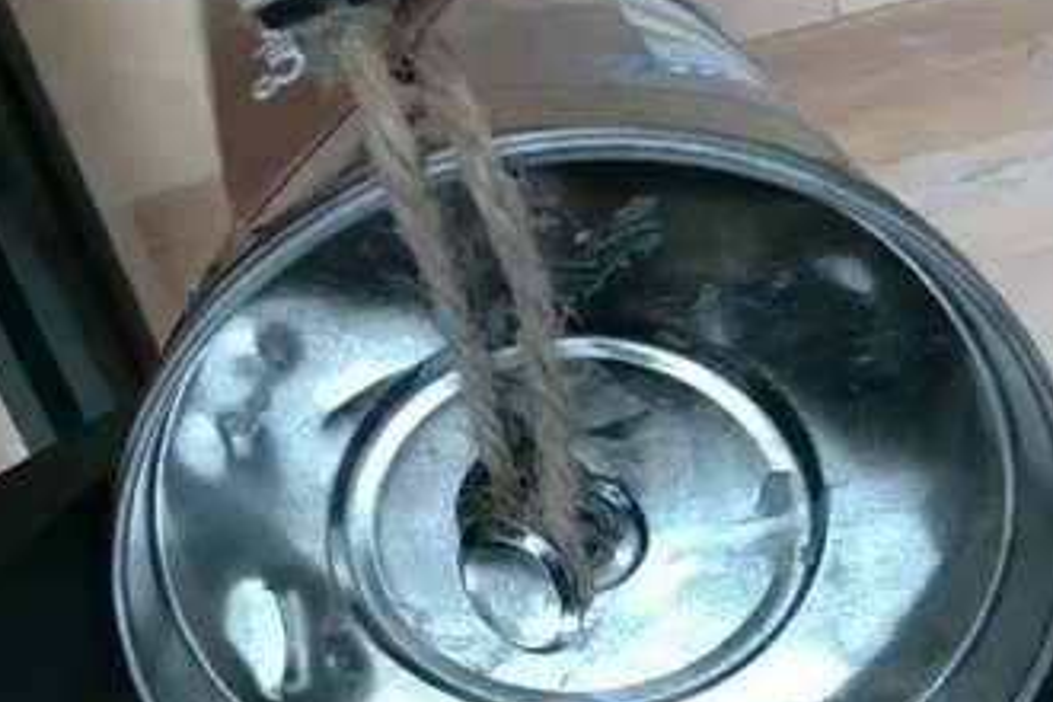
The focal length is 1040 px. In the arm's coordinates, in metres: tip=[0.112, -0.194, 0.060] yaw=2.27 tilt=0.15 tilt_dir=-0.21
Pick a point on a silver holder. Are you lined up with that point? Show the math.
Silver holder: pixel (598, 492)
Spot straight below the gripper: (543, 411)
Error right in the image: about 0.005 m
Error up in the image: about 0.013 m, ignoring height (the point only appears below the landing spot because of the viewpoint)
Image right, in the arm's axes = (cos(yaw), sin(yaw)) = (cos(2.27), sin(2.27)) = (-0.644, 0.765)
Image up, in the arm's axes = (-sin(yaw), cos(yaw)) = (-0.765, -0.644)
Move = error right * image right + error up * image up = 0.005 * (-0.644, 0.765) + 0.013 * (-0.765, -0.644) = (-0.013, -0.005) m
Target = tip + move = (0.112, -0.194) + (-0.013, -0.005) = (0.099, -0.199) m
Length of the move = sqrt((-0.013)^2 + (-0.005)^2) = 0.014 m
Lined up (within 0.02 m)? 0.014 < 0.02, so yes
